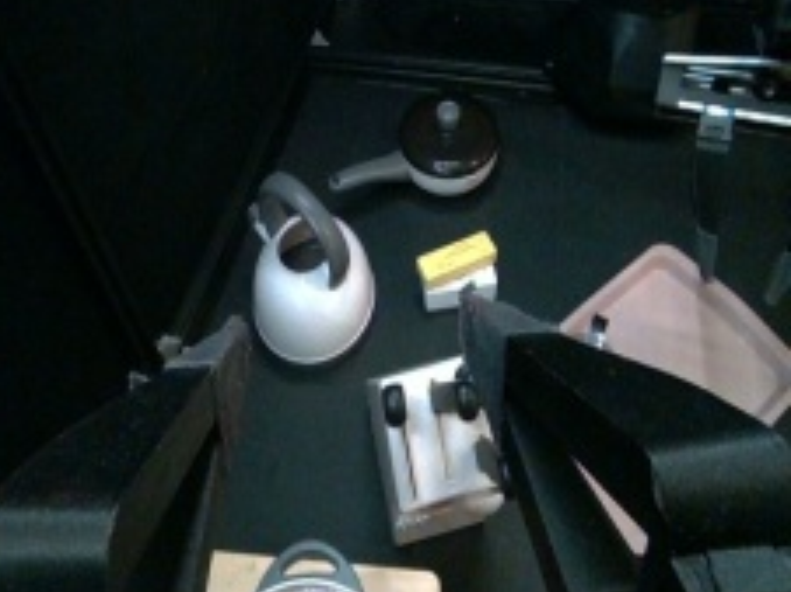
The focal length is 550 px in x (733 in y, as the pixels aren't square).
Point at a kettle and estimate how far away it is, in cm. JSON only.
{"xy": [313, 285], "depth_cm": 49.3}
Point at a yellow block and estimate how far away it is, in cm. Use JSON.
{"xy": [474, 253], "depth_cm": 52.6}
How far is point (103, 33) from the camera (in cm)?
41.1
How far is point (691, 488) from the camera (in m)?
0.07
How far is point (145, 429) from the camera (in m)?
0.09
